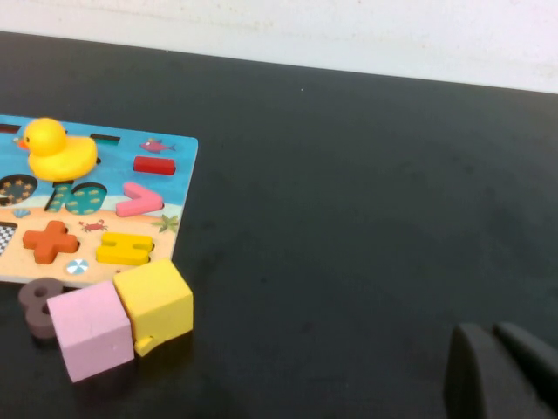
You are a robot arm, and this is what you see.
(1) Taking the top-left corner as the origin, which would have the minimum y pixel coordinate, the yellow cube at [153, 291] or the pink fish at [153, 146]?
Solution: the pink fish
(2) Which arrow key, left or right, moves a cursor on this image from the duck at [61, 157] toward the yellow cube at [153, 291]?
Solution: right
(3) Answer false or true: the yellow cube at [153, 291] is to the left of the duck at [61, 157].
Solution: false
(4) A robot ignoring depth compares the image sizes of the pink fish at [153, 146] and the yellow cube at [153, 291]. Would it underestimate or overestimate the true size of the yellow cube at [153, 291] relative to the pink fish at [153, 146]?
Solution: overestimate
